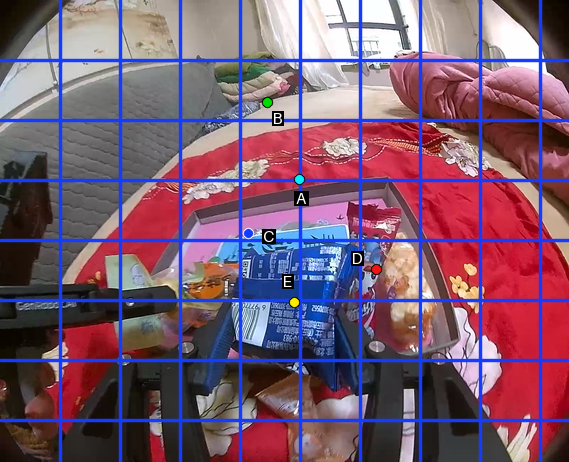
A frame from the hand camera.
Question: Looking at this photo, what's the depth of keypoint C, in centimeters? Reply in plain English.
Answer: 29.5cm.

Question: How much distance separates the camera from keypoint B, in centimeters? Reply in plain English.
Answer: Keypoint B sits about 135.3cm away.

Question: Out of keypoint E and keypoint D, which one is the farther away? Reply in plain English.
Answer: Keypoint D is deeper.

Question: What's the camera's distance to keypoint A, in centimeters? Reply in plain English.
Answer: It's 35.7cm away.

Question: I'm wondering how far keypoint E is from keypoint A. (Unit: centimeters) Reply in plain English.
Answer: roughly 30.0cm

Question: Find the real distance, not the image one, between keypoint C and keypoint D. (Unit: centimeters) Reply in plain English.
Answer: The distance is about 19.9cm.

